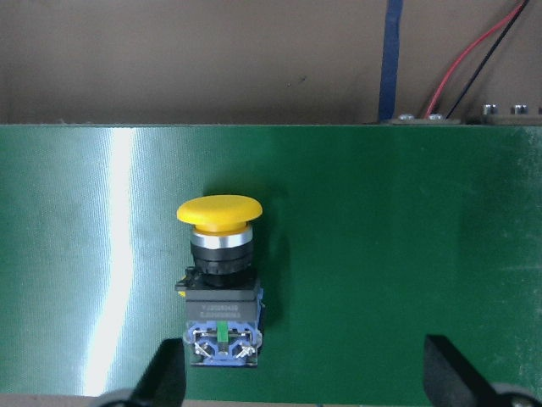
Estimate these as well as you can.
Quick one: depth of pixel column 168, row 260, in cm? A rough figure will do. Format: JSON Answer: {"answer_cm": 21}
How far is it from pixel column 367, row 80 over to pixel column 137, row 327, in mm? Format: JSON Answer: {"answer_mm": 202}
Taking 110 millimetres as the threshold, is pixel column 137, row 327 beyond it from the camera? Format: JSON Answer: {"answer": true}
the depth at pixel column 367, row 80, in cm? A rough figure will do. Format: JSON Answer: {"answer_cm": 25}
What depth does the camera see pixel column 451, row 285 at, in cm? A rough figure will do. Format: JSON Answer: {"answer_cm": 20}
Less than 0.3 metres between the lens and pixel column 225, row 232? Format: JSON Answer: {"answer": true}
